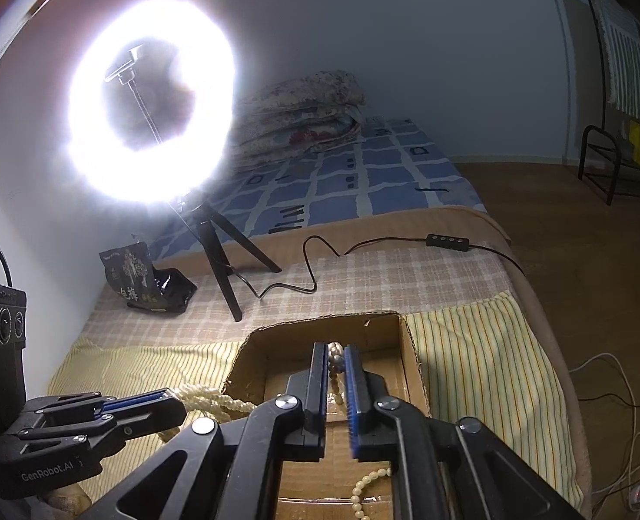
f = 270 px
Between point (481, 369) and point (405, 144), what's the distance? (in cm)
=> I'd say 87.7 cm.
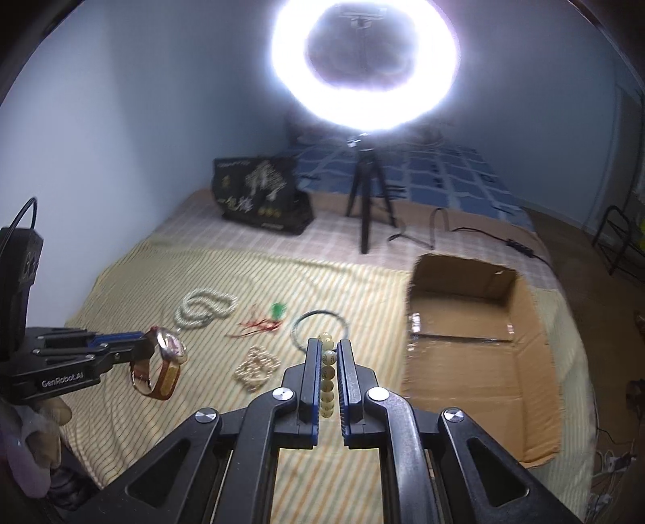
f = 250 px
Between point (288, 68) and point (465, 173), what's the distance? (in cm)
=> I'd say 81.9 cm.
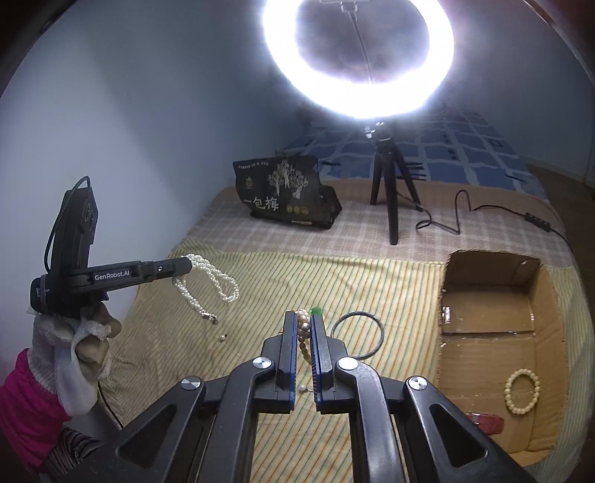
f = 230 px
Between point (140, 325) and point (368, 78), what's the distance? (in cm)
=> I'd say 64.0 cm.
